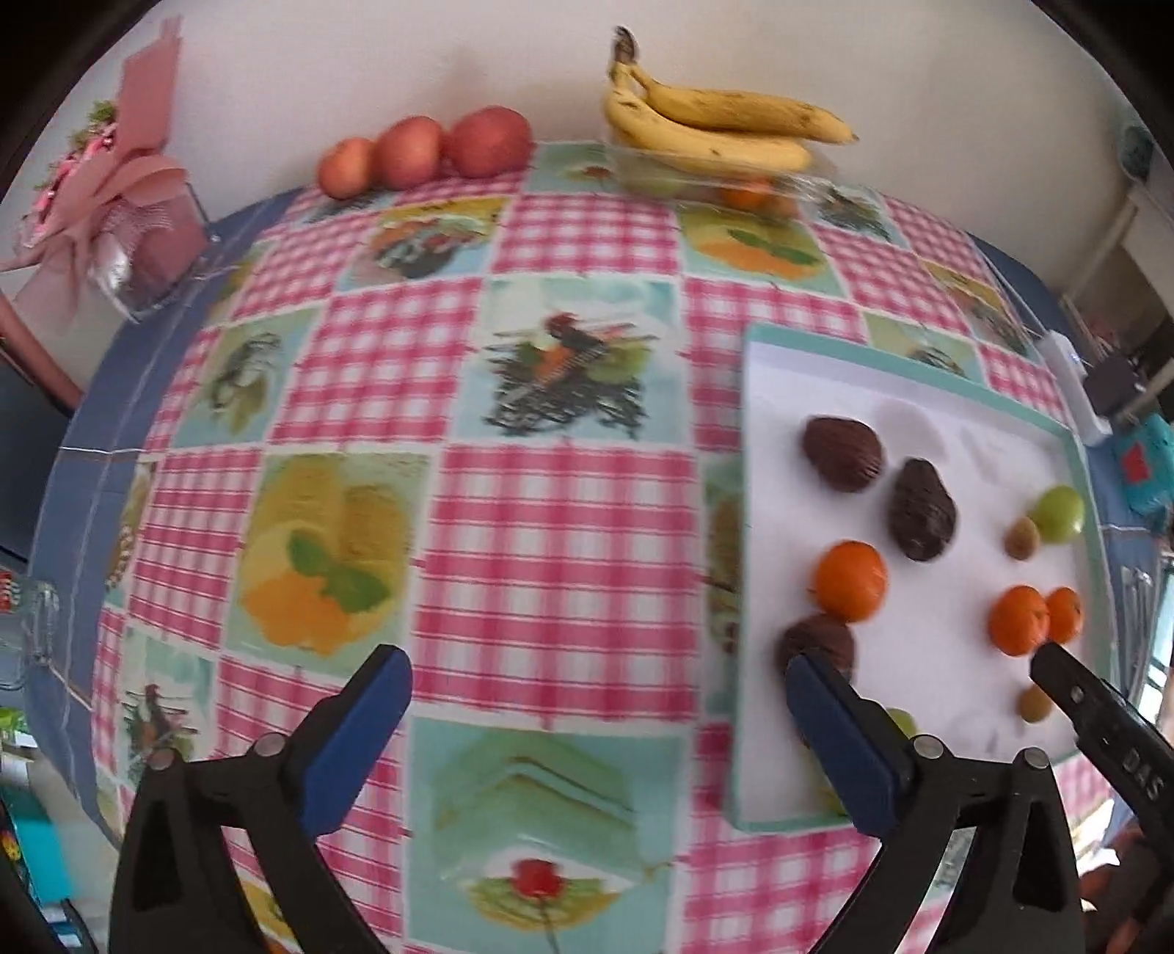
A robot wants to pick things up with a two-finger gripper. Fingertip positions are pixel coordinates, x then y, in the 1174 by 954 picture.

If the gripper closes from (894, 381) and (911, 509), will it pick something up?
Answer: No

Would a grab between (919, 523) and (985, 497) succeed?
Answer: No

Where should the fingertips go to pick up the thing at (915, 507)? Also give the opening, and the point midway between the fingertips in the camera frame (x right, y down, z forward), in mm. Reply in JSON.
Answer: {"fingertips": [[894, 456], [924, 578]], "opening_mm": 67, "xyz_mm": [162, -1, 191]}

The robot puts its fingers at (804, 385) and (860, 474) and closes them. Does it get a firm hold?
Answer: No

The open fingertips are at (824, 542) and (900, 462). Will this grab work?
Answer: No

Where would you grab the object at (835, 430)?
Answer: [[806, 522], [859, 417]]

